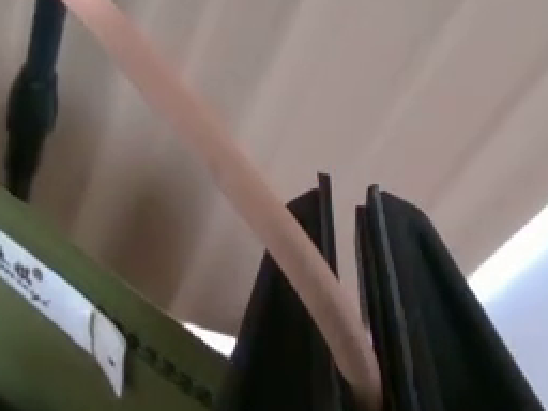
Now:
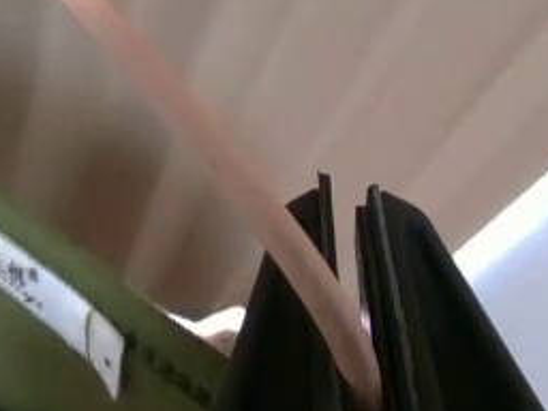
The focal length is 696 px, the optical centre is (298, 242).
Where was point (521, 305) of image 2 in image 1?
[545, 311]
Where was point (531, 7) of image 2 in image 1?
out of view
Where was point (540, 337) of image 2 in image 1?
out of view
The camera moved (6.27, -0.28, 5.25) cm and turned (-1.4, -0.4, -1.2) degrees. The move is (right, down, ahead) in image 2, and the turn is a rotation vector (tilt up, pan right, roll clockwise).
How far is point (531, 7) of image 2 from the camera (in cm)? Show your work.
Same point in image 1: out of view, so can't triangulate
Depth by eye ≈ 74.0 cm
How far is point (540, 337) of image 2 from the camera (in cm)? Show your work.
Same point in image 1: out of view, so can't triangulate
Depth by eye ≈ 102.9 cm
